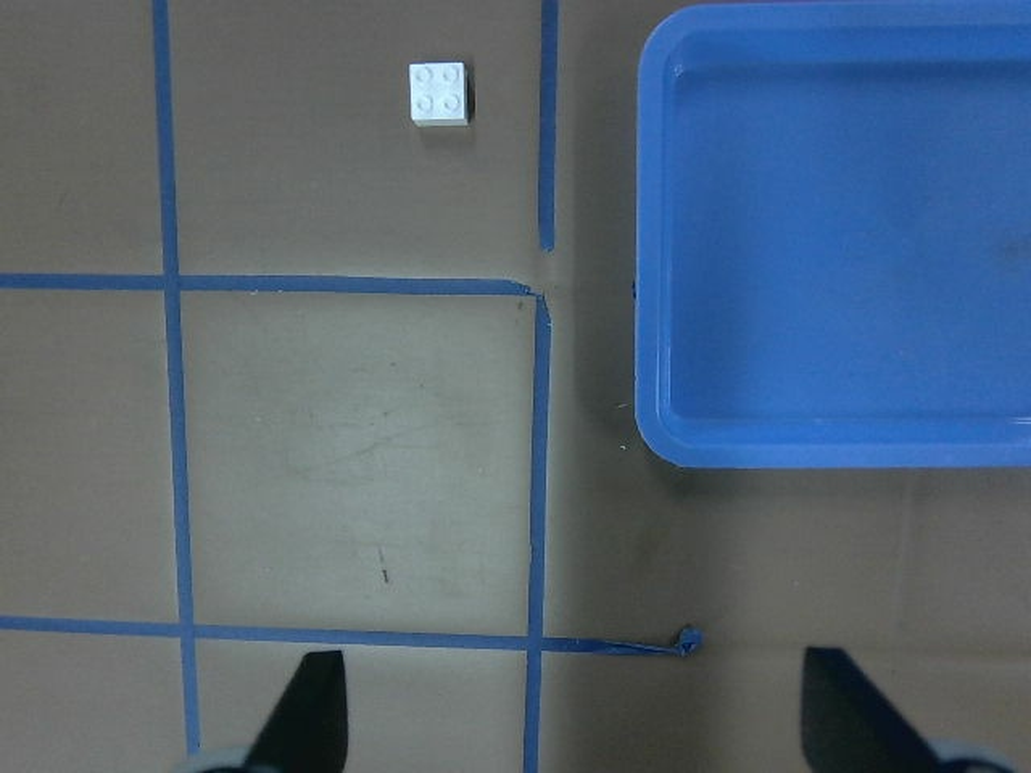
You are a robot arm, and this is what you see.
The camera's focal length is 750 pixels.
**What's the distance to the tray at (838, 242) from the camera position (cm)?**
45.8 cm

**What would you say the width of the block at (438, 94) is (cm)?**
3.8 cm

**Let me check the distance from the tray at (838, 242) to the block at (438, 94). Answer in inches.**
10.2 in

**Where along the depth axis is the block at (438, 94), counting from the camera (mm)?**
448 mm

